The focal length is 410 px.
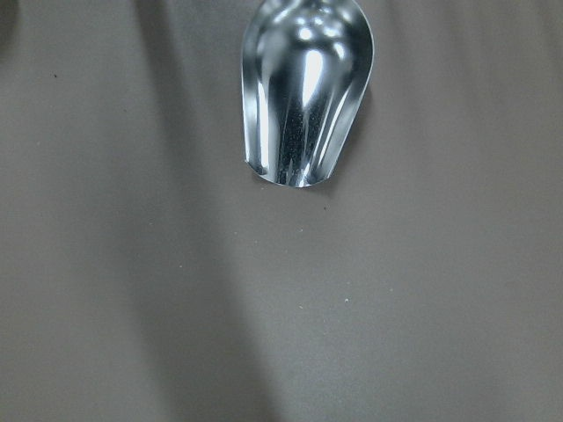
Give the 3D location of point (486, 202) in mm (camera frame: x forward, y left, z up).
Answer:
(339, -169, 6)

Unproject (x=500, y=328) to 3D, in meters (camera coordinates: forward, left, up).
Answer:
(0.343, -0.184, -0.100)

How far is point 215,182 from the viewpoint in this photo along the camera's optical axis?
34.0 cm

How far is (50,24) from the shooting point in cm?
33.7

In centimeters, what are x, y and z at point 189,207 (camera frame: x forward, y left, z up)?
(34.1, 7.8, 0.2)

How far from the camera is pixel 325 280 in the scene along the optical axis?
342mm

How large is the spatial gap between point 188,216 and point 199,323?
0.091 meters

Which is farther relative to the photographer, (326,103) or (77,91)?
(77,91)

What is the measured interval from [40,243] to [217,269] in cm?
15.1

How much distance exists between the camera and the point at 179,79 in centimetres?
33.7

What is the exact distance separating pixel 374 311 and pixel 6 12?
39.7 centimetres

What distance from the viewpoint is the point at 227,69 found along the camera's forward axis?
1.104 feet

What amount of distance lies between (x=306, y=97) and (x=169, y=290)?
19.5 cm

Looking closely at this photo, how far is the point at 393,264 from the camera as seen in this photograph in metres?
0.341

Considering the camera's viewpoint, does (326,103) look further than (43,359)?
No

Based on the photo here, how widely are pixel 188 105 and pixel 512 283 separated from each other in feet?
1.013

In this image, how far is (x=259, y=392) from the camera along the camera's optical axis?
347 mm

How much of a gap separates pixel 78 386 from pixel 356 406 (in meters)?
0.239

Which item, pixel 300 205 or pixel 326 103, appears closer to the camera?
pixel 326 103

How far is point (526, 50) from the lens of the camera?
1.093 ft

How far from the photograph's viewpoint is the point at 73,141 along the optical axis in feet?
1.115
